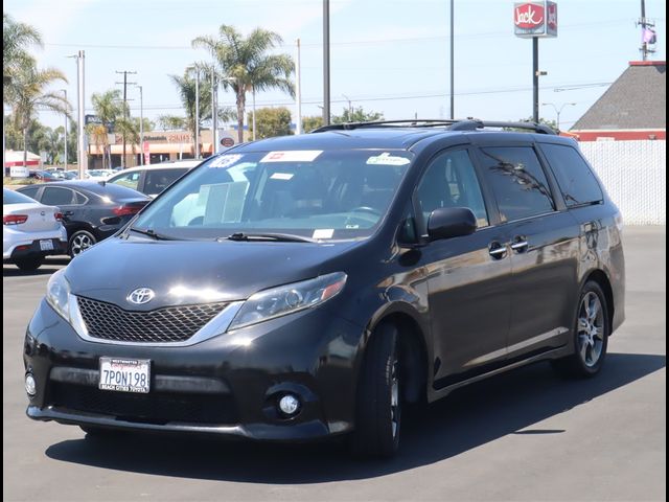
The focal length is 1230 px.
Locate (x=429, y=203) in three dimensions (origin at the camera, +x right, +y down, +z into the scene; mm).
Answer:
(556, -279, 7215)

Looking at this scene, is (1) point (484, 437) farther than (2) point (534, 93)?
No

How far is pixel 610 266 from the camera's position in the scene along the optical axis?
30.7 ft

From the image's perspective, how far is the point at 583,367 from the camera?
8.94 metres

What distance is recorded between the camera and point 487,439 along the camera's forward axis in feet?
23.2

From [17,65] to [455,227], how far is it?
48.9m

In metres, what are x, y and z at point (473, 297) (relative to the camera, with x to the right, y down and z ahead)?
(0.82, 0.28, 7.27)

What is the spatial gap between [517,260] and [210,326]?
258cm

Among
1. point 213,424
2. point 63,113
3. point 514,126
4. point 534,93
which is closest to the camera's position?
point 213,424

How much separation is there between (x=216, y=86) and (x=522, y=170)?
59.7 m

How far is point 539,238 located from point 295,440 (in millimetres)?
2894

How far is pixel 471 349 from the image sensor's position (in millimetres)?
7250

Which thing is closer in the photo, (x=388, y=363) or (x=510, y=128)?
(x=388, y=363)

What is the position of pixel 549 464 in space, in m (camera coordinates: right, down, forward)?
(1.13, 1.12, 6.45)

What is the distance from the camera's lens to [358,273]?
6.31 meters

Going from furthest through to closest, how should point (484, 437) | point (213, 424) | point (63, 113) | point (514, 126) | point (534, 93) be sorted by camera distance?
point (63, 113), point (534, 93), point (514, 126), point (484, 437), point (213, 424)

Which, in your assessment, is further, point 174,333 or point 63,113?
point 63,113

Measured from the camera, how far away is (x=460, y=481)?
609cm

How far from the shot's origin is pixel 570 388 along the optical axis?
8.77m

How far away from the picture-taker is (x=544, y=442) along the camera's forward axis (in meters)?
6.98

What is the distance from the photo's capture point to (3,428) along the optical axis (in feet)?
24.8

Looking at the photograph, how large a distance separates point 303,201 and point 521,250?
5.24 ft

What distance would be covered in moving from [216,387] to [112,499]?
714 millimetres
